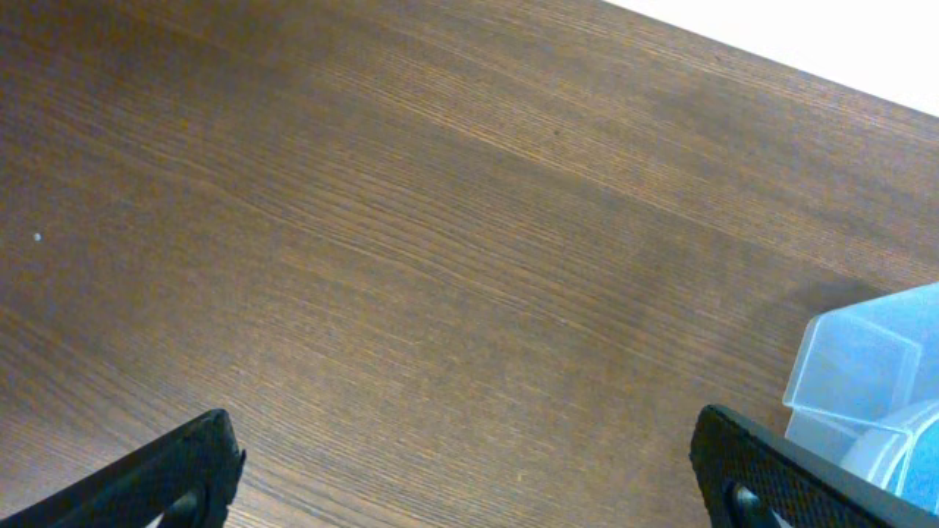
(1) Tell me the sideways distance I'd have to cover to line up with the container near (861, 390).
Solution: 10.0 inches to the right or so.
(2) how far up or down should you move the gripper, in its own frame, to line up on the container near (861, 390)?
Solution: Shift 5.3 inches down.
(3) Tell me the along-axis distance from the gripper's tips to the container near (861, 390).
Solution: Still 6.6 inches.
